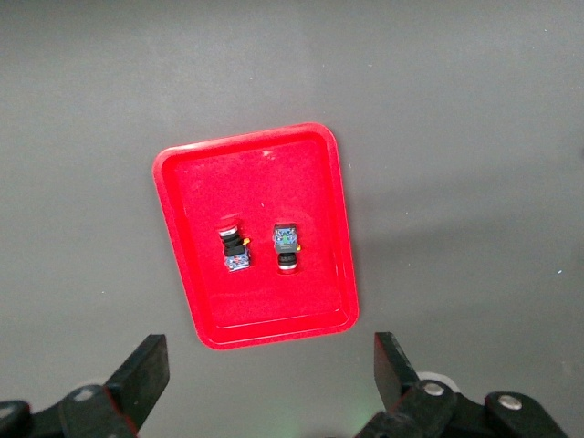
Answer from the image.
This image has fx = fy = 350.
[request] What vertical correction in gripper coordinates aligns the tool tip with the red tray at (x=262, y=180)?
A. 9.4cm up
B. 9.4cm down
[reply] A. 9.4cm up
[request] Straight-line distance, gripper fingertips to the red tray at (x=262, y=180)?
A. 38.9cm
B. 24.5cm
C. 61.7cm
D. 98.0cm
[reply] A. 38.9cm
